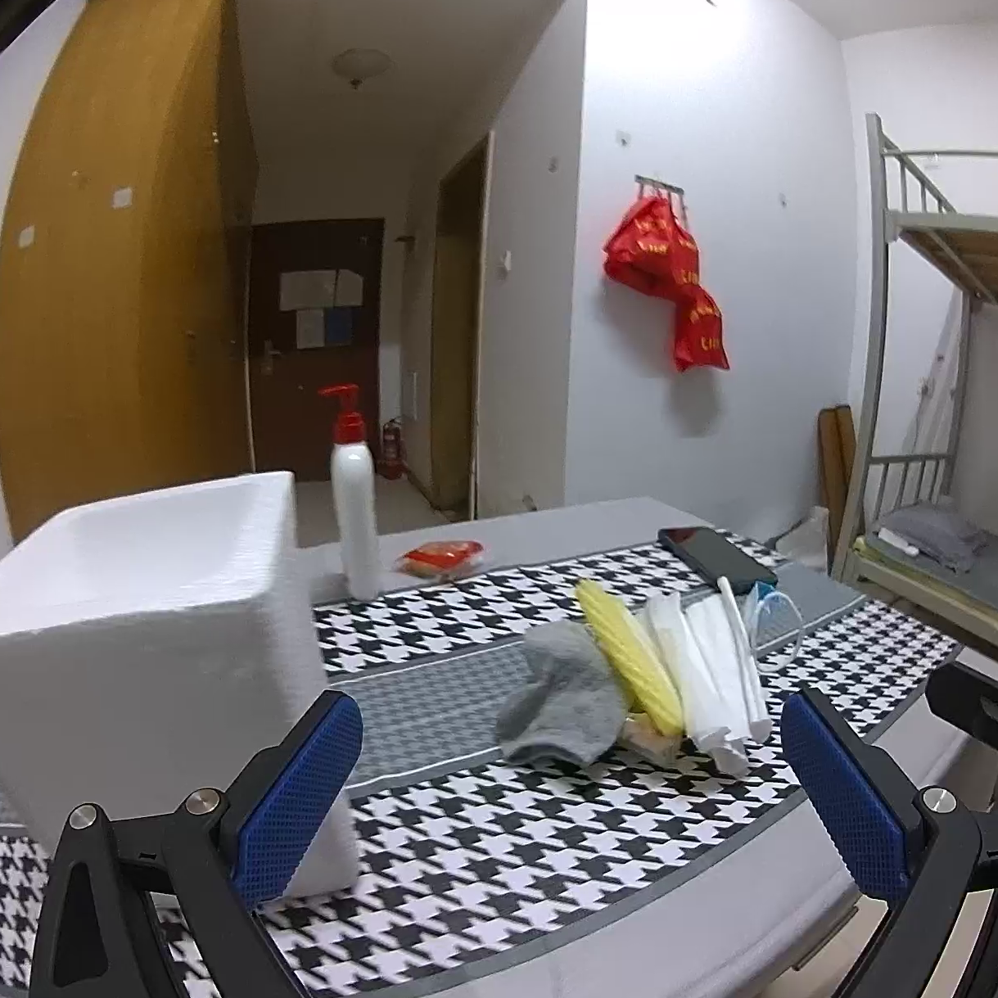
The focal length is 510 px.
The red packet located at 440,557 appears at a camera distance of 50.6 cm.
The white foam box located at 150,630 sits 11.9 cm from the camera.
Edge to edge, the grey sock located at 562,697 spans 6.3 cm.
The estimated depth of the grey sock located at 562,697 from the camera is 28.7 cm.
